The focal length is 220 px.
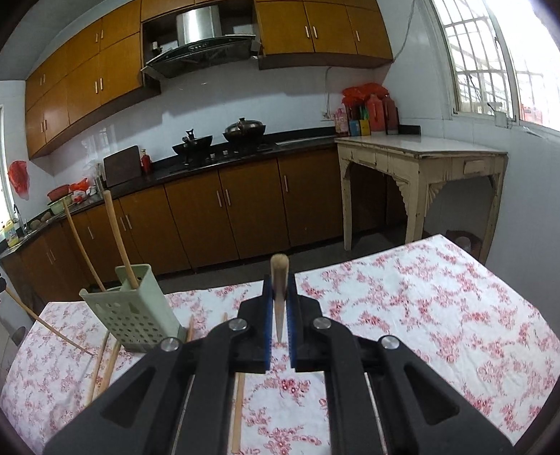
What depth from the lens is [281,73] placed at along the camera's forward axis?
1609 mm

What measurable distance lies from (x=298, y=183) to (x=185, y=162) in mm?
874

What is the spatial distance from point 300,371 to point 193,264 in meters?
1.659

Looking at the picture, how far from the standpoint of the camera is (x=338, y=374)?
5.4 centimetres

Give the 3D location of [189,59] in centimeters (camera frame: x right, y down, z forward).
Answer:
(-67.0, -125.4, 119.1)

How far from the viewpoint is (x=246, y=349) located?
0.233 feet

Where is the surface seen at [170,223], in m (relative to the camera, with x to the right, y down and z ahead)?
(-0.759, -0.029, 1.407)

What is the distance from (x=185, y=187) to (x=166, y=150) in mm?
697

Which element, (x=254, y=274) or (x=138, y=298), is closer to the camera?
(x=138, y=298)

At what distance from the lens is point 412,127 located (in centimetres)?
146.0

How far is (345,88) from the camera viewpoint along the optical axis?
68.19 inches

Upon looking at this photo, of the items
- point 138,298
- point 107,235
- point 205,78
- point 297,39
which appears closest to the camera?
point 138,298

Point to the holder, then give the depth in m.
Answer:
(131,309), 0.243 m

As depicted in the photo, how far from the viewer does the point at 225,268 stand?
1638mm

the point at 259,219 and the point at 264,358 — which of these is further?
the point at 259,219

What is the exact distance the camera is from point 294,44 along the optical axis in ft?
3.970

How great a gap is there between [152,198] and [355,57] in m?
1.939

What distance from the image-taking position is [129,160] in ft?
5.302
